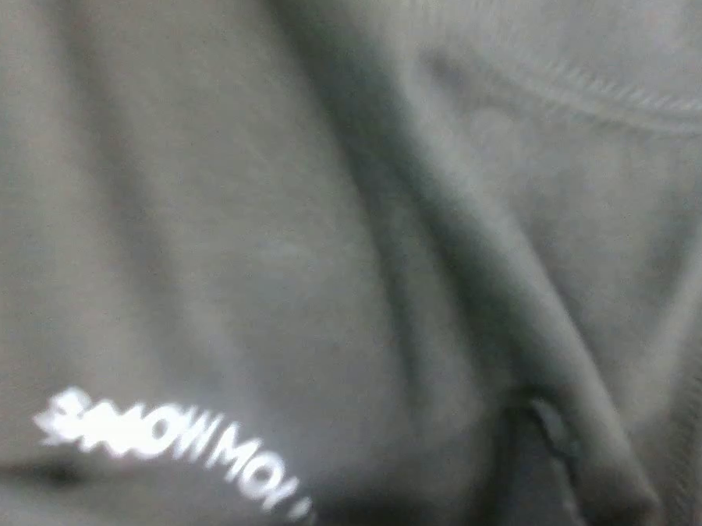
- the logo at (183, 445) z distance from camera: 13.6 centimeters.
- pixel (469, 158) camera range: 12.6 centimeters.
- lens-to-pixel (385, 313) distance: 13.3 centimeters.
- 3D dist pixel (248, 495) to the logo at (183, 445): 1.6 centimeters.
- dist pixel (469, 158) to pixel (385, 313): 3.3 centimeters.
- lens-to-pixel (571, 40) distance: 12.5 centimeters.
